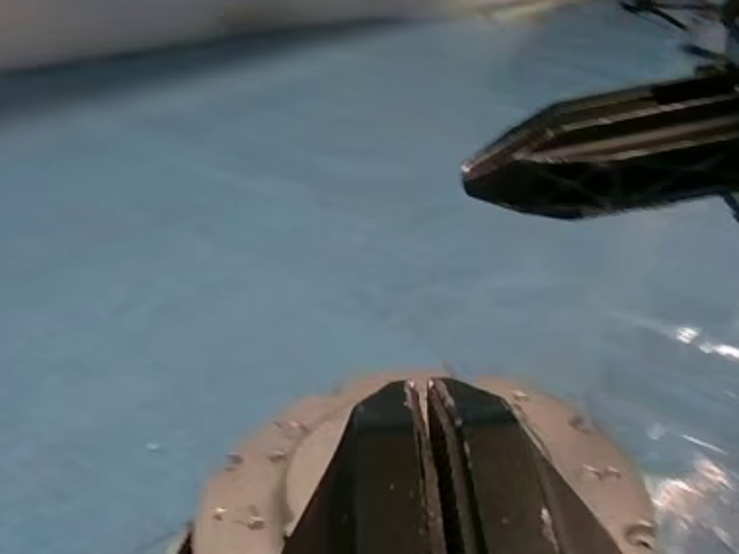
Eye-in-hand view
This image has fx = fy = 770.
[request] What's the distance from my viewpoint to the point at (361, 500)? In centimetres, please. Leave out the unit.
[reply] 7.1
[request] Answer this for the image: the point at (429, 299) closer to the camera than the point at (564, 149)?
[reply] no
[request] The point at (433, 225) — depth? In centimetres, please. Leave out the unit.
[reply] 36.1
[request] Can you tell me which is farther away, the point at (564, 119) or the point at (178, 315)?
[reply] point at (178, 315)
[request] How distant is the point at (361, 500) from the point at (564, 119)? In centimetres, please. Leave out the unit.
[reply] 13.2
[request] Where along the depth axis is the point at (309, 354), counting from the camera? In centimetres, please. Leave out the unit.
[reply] 27.2
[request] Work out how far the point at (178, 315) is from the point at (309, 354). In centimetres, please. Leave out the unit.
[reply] 5.4
